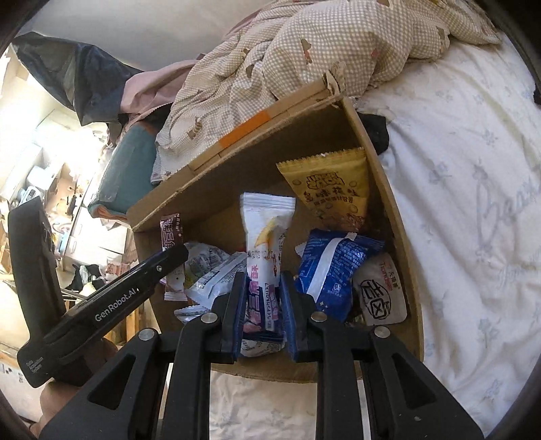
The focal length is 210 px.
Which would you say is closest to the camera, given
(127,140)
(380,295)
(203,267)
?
(380,295)

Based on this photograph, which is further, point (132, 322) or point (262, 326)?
point (132, 322)

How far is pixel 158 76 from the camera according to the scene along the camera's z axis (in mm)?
667

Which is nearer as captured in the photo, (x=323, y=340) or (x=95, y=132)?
(x=323, y=340)

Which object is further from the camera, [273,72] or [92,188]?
[92,188]

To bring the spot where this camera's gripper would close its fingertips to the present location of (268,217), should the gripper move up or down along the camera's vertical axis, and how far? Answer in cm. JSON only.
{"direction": "up", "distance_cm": 4.1}

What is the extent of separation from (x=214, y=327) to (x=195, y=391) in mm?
32

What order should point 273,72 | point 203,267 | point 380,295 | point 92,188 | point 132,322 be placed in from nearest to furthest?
point 380,295 < point 203,267 < point 273,72 < point 132,322 < point 92,188

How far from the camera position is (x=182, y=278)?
0.632 feet

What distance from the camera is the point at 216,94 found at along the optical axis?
0.49 m

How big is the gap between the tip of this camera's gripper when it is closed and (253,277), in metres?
0.02

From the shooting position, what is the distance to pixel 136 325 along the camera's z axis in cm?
120.1

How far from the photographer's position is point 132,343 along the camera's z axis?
2.19 inches

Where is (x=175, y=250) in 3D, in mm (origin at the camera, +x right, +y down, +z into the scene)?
(-78, 23, 175)

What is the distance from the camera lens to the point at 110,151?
75.9cm

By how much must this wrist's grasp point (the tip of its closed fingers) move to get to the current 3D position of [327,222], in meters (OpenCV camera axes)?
(0.056, -0.039, 0.046)

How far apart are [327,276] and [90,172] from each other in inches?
127.73

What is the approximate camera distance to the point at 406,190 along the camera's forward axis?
0.630ft

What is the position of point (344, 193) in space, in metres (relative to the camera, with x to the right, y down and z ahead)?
(0.058, -0.023, 0.139)

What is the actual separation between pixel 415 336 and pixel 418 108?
0.28 m

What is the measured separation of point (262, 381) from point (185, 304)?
5.98 inches

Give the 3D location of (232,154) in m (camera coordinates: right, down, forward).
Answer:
(-0.021, -0.051, 0.143)

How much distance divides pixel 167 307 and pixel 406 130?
39.3 cm

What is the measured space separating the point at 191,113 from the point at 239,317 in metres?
0.61

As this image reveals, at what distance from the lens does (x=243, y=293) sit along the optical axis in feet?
0.32

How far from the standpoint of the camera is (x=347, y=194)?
5.45 inches

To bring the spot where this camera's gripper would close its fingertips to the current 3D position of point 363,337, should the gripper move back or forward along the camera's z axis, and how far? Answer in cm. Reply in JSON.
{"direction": "back", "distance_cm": 6.4}
